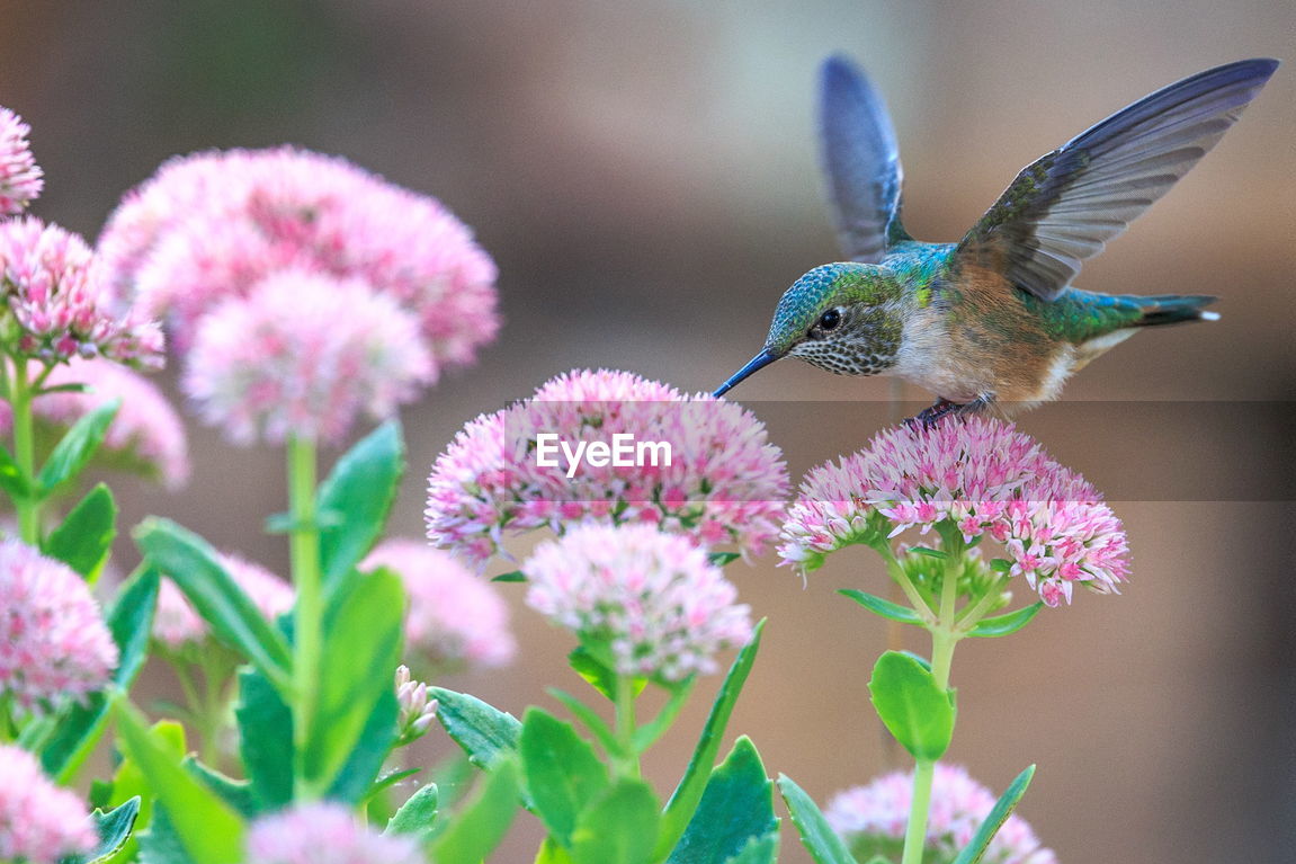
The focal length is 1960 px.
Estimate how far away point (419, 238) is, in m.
0.310
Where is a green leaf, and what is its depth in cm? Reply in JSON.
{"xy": [708, 745], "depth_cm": 32.8}
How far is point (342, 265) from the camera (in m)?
0.305
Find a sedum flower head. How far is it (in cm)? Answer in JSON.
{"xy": [302, 231], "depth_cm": 30.6}
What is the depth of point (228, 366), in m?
0.282
